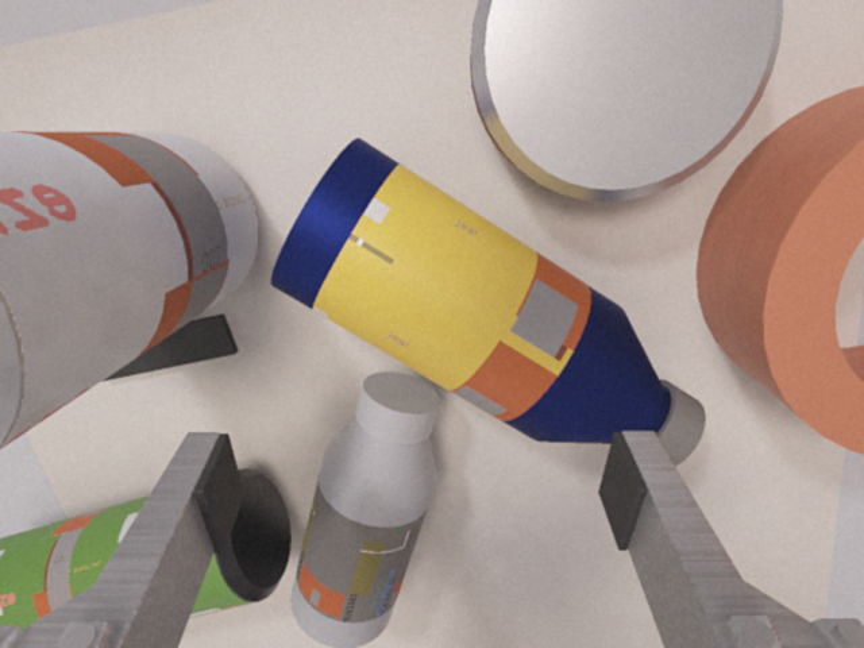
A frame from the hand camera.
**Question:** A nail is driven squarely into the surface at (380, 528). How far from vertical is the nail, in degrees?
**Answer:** 15

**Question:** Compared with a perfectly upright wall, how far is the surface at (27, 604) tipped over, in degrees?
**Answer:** 66

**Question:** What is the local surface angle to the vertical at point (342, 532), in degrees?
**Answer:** 71

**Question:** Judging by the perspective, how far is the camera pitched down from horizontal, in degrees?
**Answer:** 70

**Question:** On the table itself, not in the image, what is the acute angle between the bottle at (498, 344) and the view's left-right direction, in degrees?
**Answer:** 32

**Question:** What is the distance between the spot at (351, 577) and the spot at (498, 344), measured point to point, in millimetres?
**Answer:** 113

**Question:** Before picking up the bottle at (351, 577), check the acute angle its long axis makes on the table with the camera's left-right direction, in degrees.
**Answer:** 75

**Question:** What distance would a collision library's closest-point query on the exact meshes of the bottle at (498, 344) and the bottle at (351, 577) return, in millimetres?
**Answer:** 11

